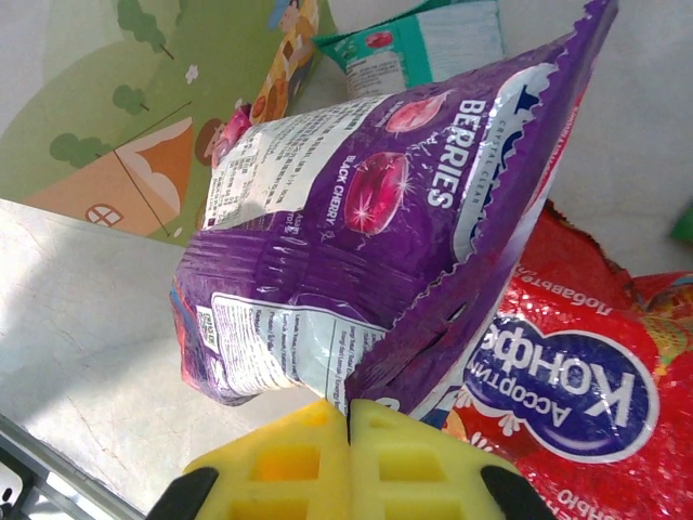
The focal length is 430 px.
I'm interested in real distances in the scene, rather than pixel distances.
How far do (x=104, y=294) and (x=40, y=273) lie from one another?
0.065 m

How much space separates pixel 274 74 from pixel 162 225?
0.394 feet

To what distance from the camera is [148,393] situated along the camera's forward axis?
330 millimetres

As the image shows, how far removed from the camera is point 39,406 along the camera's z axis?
13.55 inches

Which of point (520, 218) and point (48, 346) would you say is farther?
point (48, 346)

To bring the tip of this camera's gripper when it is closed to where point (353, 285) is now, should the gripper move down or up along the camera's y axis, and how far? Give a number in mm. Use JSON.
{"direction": "up", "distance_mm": 30}

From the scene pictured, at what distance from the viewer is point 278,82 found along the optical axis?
0.937 feet

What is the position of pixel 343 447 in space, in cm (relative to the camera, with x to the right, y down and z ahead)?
(0.0, 3.0, 6.9)

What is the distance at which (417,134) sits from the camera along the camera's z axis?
0.096 metres

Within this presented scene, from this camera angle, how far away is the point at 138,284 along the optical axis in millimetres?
343

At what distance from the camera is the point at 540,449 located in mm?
197

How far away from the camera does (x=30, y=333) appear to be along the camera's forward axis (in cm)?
35.4

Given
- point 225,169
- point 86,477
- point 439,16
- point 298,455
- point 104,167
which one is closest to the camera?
point 298,455

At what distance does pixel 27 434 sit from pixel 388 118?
401 mm

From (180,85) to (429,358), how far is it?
6.92 inches

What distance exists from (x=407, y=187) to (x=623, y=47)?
1.033 feet

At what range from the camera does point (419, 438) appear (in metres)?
0.072

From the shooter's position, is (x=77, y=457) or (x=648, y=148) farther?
(x=77, y=457)

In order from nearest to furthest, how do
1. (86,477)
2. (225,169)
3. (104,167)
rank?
(225,169) < (104,167) < (86,477)

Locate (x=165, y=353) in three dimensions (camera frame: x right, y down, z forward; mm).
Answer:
(-138, 72, 332)

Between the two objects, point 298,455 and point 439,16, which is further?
point 439,16

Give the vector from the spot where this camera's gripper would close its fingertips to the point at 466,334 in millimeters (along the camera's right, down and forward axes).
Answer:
(28, -18, 9)

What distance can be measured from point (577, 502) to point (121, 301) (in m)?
0.332

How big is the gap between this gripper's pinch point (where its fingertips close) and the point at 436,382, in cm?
2.5

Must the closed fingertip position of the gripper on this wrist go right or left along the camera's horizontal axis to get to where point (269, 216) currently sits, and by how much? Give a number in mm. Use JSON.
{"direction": "left", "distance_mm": 19}

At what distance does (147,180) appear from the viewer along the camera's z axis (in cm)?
22.1

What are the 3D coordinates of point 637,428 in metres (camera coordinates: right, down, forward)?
(0.122, 0.069, 0.173)
